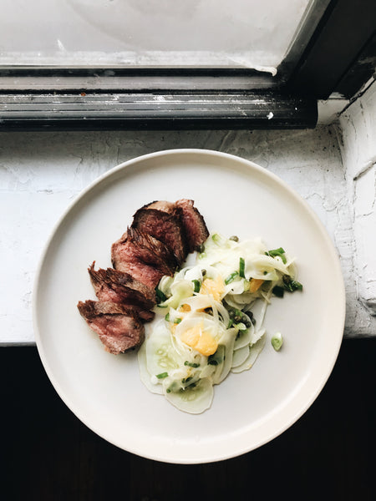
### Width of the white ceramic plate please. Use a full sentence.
The true width of the white ceramic plate is 269 mm.

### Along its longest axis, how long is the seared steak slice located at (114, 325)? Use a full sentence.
In real life, the seared steak slice located at (114, 325) is about 64 mm long.

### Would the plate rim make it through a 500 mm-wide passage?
Yes

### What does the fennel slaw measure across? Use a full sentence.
Side to side, the width of the fennel slaw is about 103 mm.

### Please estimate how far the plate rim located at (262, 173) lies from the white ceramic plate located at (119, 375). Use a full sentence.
The 3D distance between the plate rim located at (262, 173) and the white ceramic plate located at (119, 375) comes to 217 mm.

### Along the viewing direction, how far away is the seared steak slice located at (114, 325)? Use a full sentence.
The seared steak slice located at (114, 325) sits 568 mm from the camera.

